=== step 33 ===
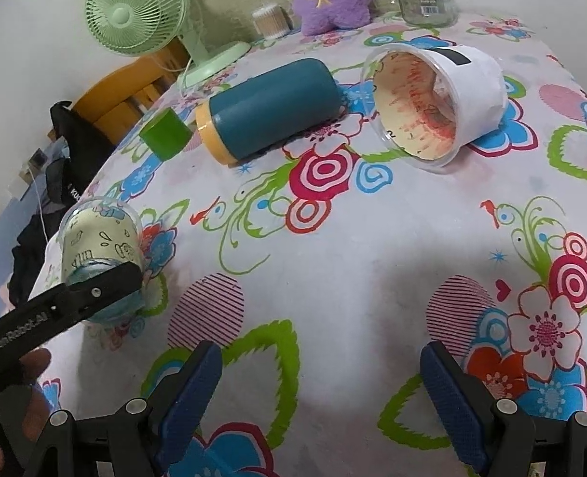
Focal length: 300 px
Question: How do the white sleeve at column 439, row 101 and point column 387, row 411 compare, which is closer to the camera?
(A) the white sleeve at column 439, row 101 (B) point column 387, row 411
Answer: B

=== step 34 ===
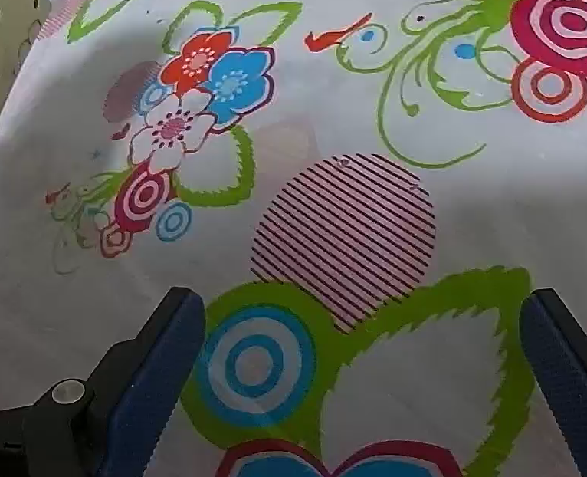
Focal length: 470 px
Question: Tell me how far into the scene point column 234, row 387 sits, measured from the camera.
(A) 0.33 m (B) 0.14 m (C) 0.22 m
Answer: B

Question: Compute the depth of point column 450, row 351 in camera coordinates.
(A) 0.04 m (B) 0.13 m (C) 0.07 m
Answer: B

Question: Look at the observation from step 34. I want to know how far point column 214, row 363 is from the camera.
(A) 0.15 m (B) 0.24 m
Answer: A

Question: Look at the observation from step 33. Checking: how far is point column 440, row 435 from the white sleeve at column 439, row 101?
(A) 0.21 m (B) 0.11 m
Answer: A

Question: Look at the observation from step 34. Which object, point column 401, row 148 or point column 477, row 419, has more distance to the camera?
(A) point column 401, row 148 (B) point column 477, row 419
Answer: A

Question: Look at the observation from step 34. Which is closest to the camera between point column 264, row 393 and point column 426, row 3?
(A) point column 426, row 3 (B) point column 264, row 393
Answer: B

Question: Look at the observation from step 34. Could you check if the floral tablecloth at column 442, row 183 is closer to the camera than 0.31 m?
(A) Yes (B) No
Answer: A

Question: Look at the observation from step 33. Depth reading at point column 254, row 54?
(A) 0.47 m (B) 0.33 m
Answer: A

